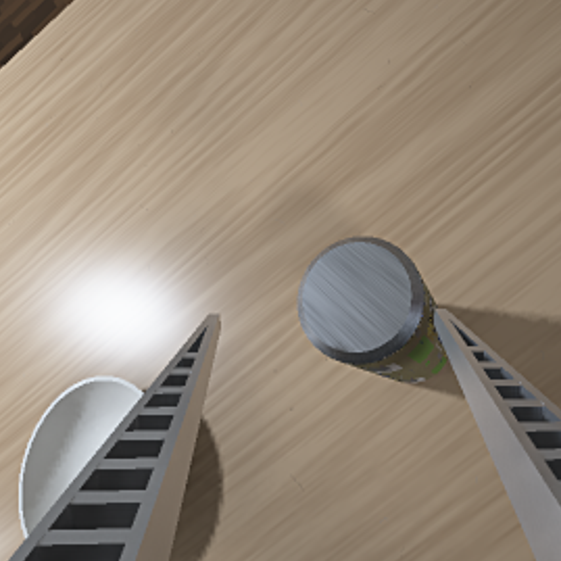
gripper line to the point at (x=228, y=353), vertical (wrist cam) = 116 mm down.
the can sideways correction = 18 mm to the right.
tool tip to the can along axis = 6 mm.
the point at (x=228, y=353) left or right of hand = Left.
